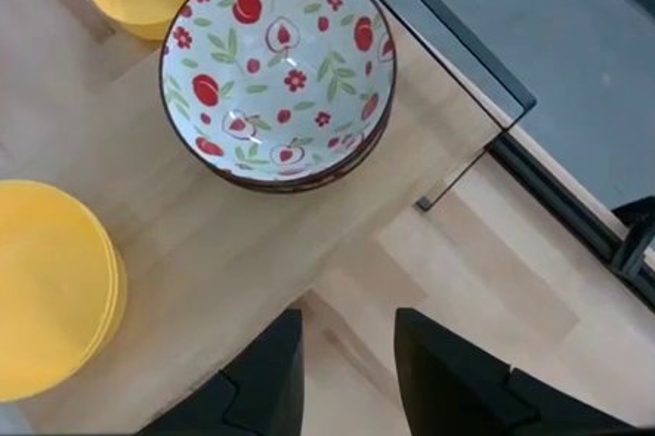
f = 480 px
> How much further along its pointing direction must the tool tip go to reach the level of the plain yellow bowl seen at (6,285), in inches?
6.6
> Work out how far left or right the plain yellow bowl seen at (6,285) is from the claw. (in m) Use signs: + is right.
-0.198
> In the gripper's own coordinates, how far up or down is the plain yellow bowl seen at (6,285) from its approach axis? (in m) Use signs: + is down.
0.065
